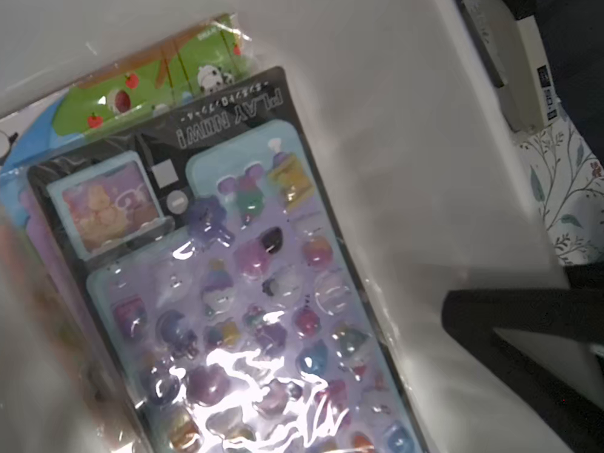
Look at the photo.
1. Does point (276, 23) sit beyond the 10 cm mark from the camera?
yes
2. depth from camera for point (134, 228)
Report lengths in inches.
About 4.3 in from the camera.
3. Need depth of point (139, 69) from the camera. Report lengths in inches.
Close to 4.6 in.
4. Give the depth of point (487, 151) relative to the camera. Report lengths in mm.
Close to 135 mm.
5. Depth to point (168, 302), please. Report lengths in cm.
Roughly 11.4 cm.
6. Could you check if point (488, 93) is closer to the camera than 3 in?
no
